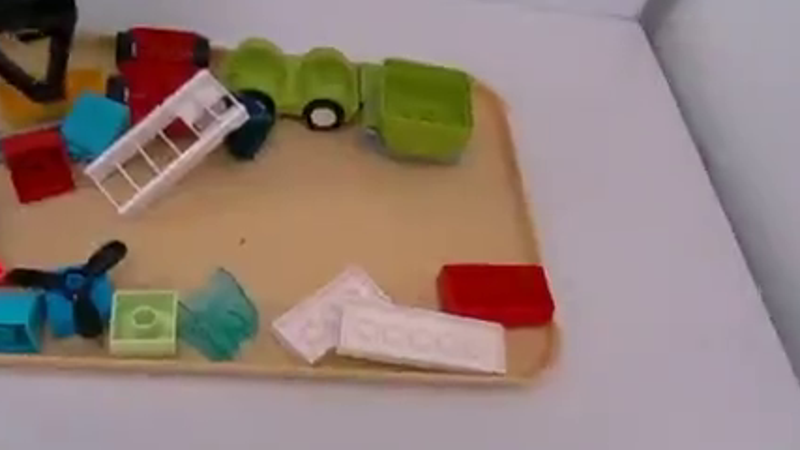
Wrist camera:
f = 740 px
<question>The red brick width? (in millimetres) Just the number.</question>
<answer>35</answer>
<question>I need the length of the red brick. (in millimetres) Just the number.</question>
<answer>68</answer>
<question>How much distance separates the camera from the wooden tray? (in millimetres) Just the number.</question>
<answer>483</answer>
